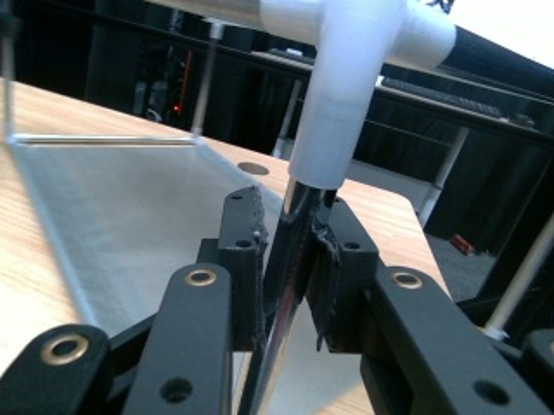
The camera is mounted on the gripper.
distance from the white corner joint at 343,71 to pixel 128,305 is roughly 238 millimetres
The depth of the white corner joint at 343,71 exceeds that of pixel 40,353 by 22 millimetres.
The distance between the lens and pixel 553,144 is 1098 millimetres.
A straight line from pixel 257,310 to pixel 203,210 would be 340 millimetres long.
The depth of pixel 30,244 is 285 millimetres.
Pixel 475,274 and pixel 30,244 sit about 1981 millimetres from each other.
